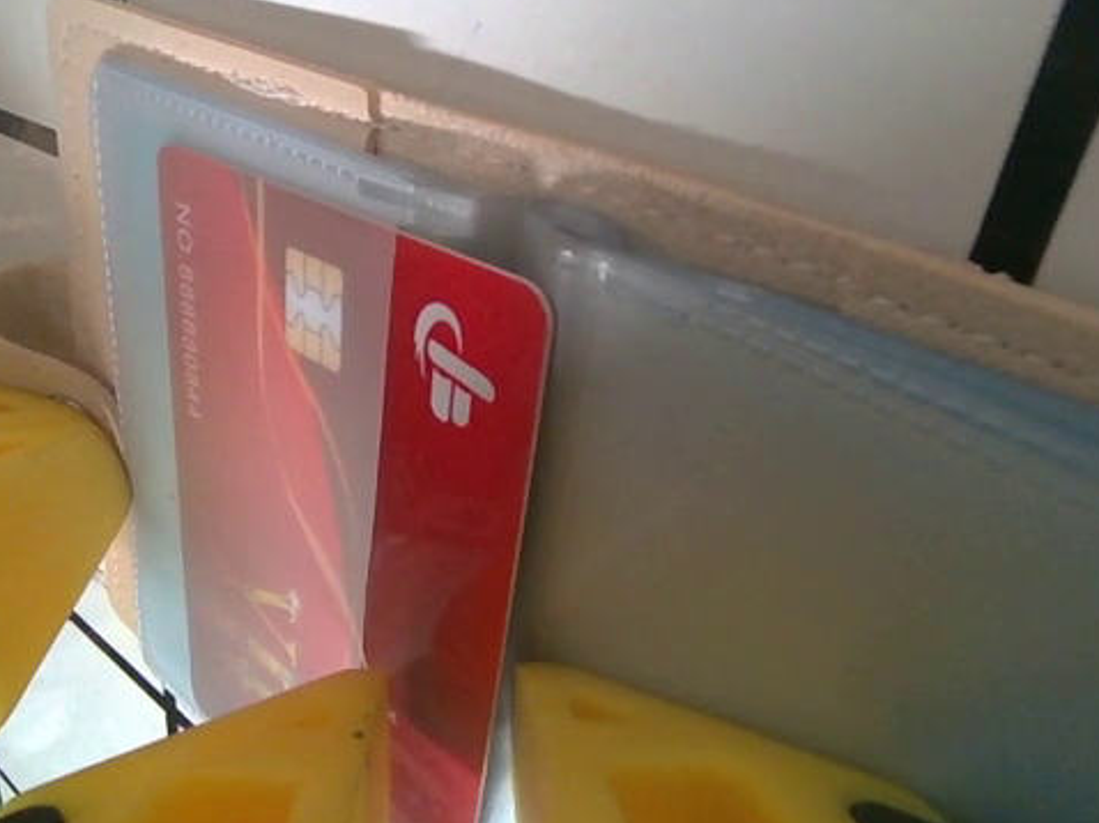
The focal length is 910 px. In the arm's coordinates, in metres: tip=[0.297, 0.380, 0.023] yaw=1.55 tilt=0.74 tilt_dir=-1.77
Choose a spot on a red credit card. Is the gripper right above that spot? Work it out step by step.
Red credit card: pixel (357, 366)
Going straight down, the gripper lands at: (451, 712)
Gap right in the picture ~ -0.011 m
Gap up in the picture ~ 0.036 m
Picture right, in the arm's axes = (cos(yaw), sin(yaw)) = (cos(1.55), sin(1.55)) = (0.021, 1.000)
Picture up, in the arm's axes = (-sin(yaw), cos(yaw)) = (-1.000, 0.021)
Move = gap right * picture right + gap up * picture up = -0.011 * (0.021, 1.000) + 0.036 * (-1.000, 0.021) = (-0.036, -0.010) m
New position = tip + move = (0.297, 0.380) + (-0.036, -0.010) = (0.261, 0.370) m
Distance to move = sqrt((-0.036)**2 + (-0.010)**2) = 0.037 m
Lined up (within 0.02 m)? 0.037 >= 0.02, so no
